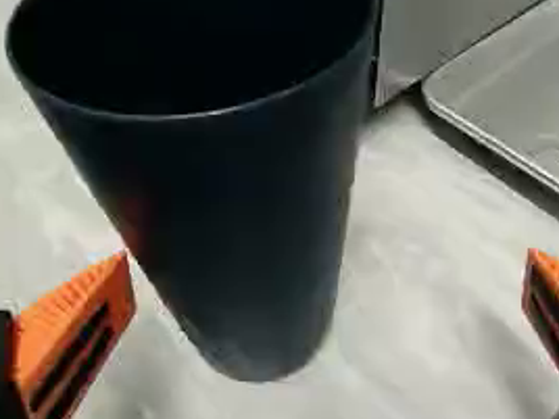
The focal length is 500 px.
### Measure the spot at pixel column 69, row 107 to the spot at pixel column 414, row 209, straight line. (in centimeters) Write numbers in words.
twenty-two centimetres

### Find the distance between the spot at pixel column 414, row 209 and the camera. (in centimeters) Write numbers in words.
twenty-eight centimetres

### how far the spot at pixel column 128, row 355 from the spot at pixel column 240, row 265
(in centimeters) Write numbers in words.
fourteen centimetres

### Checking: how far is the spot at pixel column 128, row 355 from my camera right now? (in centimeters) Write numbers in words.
twenty-six centimetres

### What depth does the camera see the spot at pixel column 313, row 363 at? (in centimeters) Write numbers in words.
twenty-four centimetres

